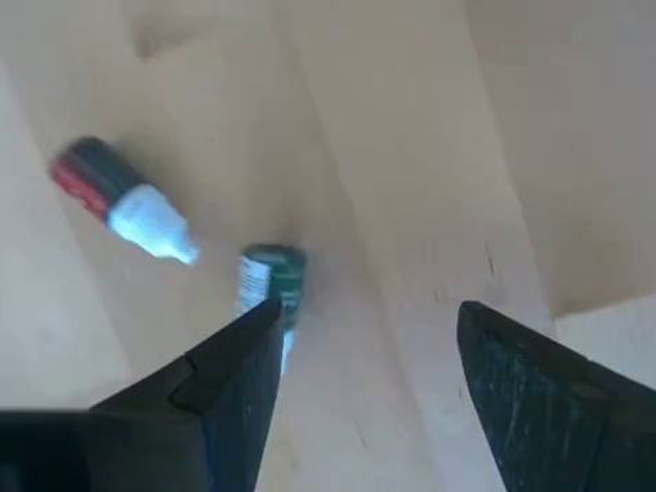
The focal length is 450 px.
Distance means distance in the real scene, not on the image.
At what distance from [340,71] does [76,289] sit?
0.390ft

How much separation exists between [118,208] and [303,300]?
6.2 centimetres

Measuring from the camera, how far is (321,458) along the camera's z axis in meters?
0.15

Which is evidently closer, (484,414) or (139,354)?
(484,414)

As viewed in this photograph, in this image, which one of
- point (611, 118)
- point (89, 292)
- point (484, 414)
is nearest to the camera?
point (484, 414)

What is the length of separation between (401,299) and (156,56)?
0.11m

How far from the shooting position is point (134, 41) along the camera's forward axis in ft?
0.45

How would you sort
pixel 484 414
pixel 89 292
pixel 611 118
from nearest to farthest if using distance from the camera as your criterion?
pixel 484 414
pixel 611 118
pixel 89 292

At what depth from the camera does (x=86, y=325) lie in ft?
0.53

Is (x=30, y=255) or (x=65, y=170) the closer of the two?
(x=65, y=170)

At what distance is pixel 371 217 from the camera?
135mm

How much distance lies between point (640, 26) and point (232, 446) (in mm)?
136

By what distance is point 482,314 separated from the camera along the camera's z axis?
0.09 meters

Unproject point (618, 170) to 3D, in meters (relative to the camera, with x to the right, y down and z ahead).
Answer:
(0.079, -0.021, 0.120)

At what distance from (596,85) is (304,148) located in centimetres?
8.1

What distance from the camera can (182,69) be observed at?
13.7 cm

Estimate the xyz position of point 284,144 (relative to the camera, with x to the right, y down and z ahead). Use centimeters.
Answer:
(-1.3, -3.1, 13.6)

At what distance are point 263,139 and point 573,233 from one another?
9.4cm

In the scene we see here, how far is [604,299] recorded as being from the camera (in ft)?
0.41

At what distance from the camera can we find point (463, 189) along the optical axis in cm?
12.8

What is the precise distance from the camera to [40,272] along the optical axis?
0.16 metres

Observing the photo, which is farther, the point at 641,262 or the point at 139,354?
the point at 139,354

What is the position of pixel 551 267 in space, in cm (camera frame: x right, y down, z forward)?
(6.4, 0.6, 12.8)
